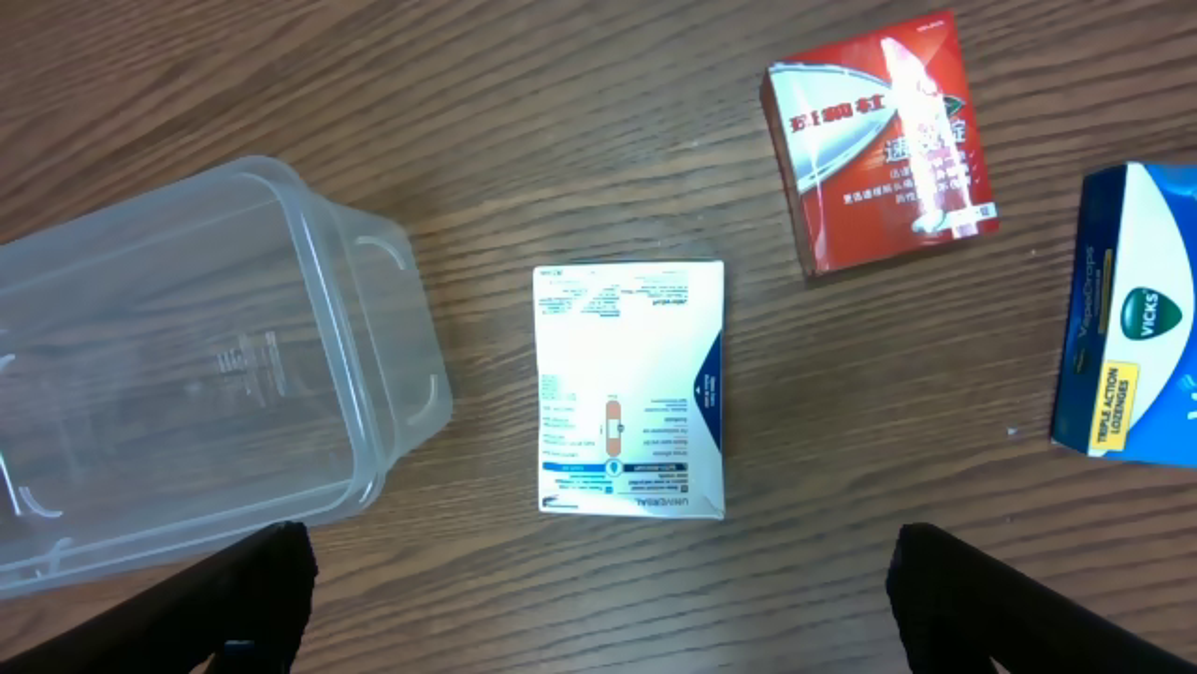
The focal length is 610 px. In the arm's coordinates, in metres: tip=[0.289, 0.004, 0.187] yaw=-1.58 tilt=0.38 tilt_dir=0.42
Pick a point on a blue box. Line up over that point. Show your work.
Blue box: at (1132, 307)
Where the gripper would land: (658, 385)
Error right in the image ≈ 0.178 m
Error up in the image ≈ 0.036 m
Image right, in the arm's axes = (cos(yaw), sin(yaw)) = (cos(-1.58), sin(-1.58)) = (-0.009, -1.000)
Image up, in the arm's axes = (-sin(yaw), cos(yaw)) = (1.000, -0.009)
Move = error right * image right + error up * image up = 0.178 * (-0.009, -1.000) + 0.036 * (1.000, -0.009) = (0.034, -0.178) m
New position = tip + move = (0.289, 0.004) + (0.034, -0.178) = (0.323, -0.174) m
Distance to move = sqrt(0.034^2 + (-0.178)^2) = 0.181 m
Lined up already (within 0.02 m)? 0.181 >= 0.02, so no
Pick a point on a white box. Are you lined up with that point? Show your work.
White box: at (629, 390)
Where the gripper would land: (658, 385)
Error right in the image ≈ -0.012 m
Error up in the image ≈ -0.002 m
Image right, in the arm's axes = (cos(yaw), sin(yaw)) = (cos(-1.58), sin(-1.58)) = (-0.009, -1.000)
Image up, in the arm's axes = (-sin(yaw), cos(yaw)) = (1.000, -0.009)
Move = error right * image right + error up * image up = -0.012 * (-0.009, -1.000) + (-0.002) * (1.000, -0.009) = (-0.002, 0.012) m
New position = tip + move = (0.289, 0.004) + (-0.002, 0.012) = (0.287, 0.016) m
Distance to move = sqrt((-0.002)^2 + 0.012^2) = 0.012 m
Lined up (within 0.02 m)? 0.012 < 0.02, so yes
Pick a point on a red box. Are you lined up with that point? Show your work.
Red box: at (879, 139)
Where the gripper would land: (658, 385)
Error right in the image ≈ 0.085 m
Error up in the image ≈ 0.100 m
Image right, in the arm's axes = (cos(yaw), sin(yaw)) = (cos(-1.58), sin(-1.58)) = (-0.009, -1.000)
Image up, in the arm's axes = (-sin(yaw), cos(yaw)) = (1.000, -0.009)
Move = error right * image right + error up * image up = 0.085 * (-0.009, -1.000) + 0.100 * (1.000, -0.009) = (0.099, -0.086) m
New position = tip + move = (0.289, 0.004) + (0.099, -0.086) = (0.388, -0.082) m
Distance to move = sqrt(0.099^2 + (-0.086)^2) = 0.131 m
Lined up (within 0.02 m)? 0.131 >= 0.02, so no
